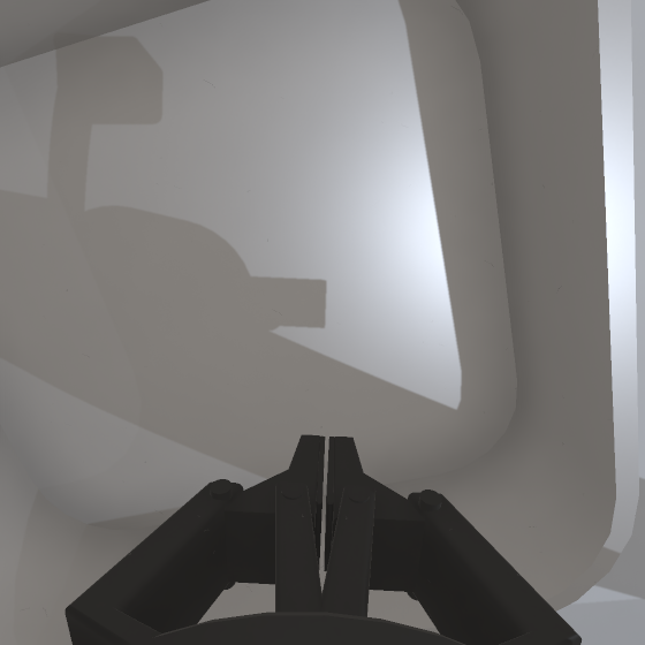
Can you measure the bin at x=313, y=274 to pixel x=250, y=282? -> Roughly 3.2 centimetres
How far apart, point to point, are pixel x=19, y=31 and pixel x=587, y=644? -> Roughly 46.8 centimetres
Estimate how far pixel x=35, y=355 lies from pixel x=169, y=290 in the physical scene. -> Roughly 8.7 centimetres
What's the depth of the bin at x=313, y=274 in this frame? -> Roughly 21.5 centimetres
